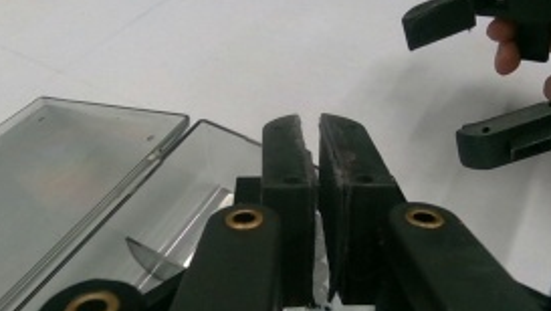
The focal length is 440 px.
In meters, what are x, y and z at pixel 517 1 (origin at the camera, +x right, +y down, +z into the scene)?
(0.129, -0.082, 0.234)

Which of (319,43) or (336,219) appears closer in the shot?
(336,219)

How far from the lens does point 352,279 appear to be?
8.5cm

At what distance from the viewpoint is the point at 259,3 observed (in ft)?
1.221

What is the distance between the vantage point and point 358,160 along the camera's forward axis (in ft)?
0.303

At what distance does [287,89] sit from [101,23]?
6.22 inches

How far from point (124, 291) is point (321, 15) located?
0.333 metres

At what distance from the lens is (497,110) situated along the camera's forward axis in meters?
0.292

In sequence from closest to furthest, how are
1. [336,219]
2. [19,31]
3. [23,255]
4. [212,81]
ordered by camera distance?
[336,219]
[23,255]
[212,81]
[19,31]

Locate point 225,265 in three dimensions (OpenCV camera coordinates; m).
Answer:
(-0.008, 0.016, 0.065)

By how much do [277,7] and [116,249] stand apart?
0.844ft

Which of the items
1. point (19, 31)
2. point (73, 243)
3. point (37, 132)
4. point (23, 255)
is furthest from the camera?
point (19, 31)

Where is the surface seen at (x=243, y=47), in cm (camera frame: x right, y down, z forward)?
(-2.4, -7.9, 32.7)

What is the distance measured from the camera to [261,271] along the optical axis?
0.208ft

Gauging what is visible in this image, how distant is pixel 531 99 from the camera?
30.0cm

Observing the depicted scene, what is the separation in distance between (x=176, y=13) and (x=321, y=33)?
0.384 feet

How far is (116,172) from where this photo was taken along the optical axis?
0.787 feet

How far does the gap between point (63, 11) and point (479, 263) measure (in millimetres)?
370

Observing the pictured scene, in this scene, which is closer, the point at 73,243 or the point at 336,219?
the point at 336,219

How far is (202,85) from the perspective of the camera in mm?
295

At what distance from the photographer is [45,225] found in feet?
0.708

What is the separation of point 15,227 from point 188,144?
0.319ft

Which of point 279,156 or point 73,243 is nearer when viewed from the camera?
point 279,156
